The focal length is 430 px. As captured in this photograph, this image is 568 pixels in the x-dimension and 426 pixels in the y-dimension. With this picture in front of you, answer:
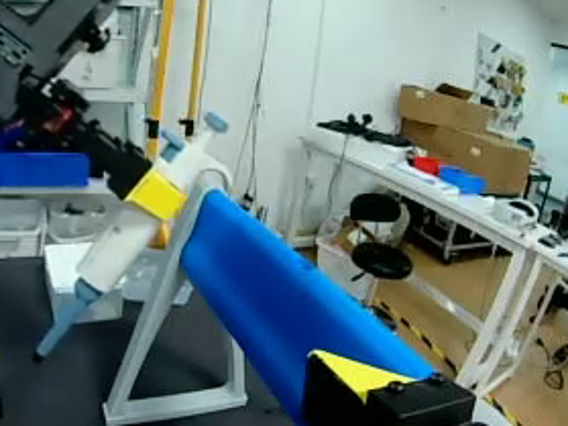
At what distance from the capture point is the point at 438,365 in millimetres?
1920

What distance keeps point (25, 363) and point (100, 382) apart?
10.0 cm

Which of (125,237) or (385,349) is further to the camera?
(125,237)

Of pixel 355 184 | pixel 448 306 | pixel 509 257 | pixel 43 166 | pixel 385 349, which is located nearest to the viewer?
pixel 385 349

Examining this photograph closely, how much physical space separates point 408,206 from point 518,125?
2.330 meters

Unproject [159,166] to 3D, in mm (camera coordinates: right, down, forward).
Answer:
(-80, -31, 268)

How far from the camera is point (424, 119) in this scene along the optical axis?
3.089 metres

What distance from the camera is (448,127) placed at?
10.019 ft

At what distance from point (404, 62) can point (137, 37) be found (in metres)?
2.168

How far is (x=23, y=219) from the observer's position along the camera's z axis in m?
1.806

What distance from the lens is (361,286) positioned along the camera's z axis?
2.281 meters

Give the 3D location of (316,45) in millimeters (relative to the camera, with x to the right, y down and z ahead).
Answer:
(267, -1104, 2754)

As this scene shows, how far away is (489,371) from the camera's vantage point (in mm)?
1740

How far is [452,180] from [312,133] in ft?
2.985

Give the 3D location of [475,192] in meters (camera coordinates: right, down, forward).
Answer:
(0.969, -0.092, 1.994)

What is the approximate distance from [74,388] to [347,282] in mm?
2015

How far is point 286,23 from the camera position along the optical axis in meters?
2.576

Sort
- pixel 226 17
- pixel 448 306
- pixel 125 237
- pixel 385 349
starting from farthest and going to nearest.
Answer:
pixel 226 17 → pixel 448 306 → pixel 125 237 → pixel 385 349

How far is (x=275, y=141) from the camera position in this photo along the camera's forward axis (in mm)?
2839

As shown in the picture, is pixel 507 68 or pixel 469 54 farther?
pixel 507 68

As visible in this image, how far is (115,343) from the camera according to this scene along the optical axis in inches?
20.48

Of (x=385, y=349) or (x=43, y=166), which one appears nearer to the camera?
(x=385, y=349)

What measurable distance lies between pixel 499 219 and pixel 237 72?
170.2cm
